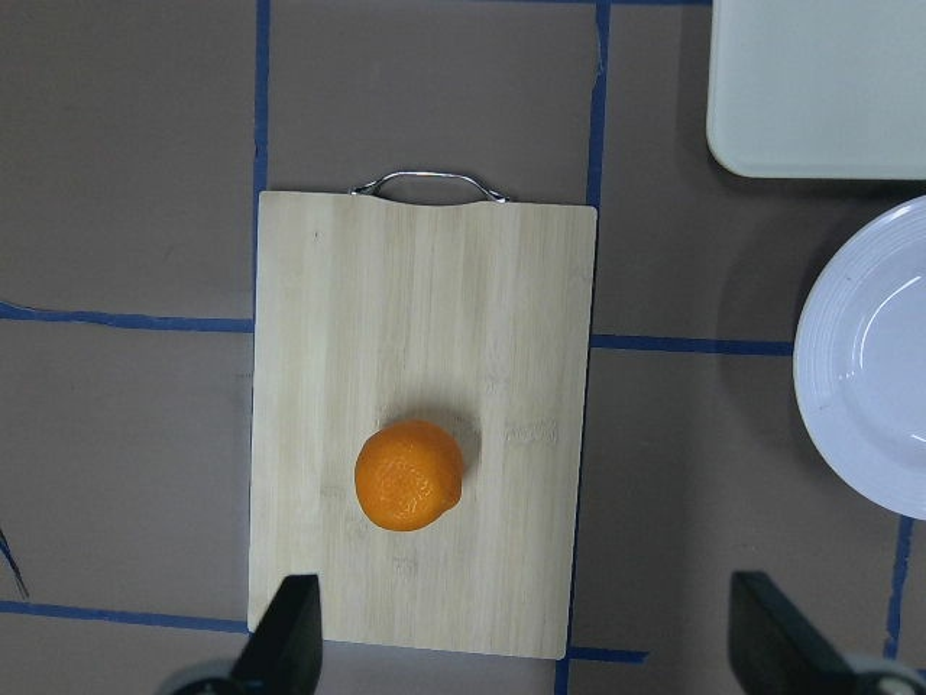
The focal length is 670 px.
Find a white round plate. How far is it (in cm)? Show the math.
Pixel: (860, 346)
Opposite edges: (860, 230), (860, 491)
Apparent span = 491 − 230 = 261 px
Physical span ≈ 17.4 cm
Depth = focal length × physical span / apparent span = 670 × 17.4 / 261 = 44.7 cm
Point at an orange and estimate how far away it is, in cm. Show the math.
Pixel: (410, 464)
Opposite edges: (409, 420), (409, 530)
Apparent span = 530 − 420 = 110 px
Physical span ≈ 7.2 cm
Depth = focal length × physical span / apparent span = 670 × 7.2 / 110 = 43.9 cm
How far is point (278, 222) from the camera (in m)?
0.485
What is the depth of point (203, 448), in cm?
51.1
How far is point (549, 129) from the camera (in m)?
0.474
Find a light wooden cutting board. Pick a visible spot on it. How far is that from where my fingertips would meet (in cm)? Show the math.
Where the fingertips would meet: at (518, 591), depth ≈ 16.0 cm
Light wooden cutting board: at (442, 314), depth ≈ 48.3 cm
Ahead = object depth − fingertip depth = 48.3 − 16.0 = 32.3 cm
Right of the fingertips ≈ -3.0 cm
Down from the fingertips ≈ -8.3 cm
Total distance = √(ahead² + right² + down²) = √(32.3² + (-3.0)² + (-8.3)²) = 33.5 cm
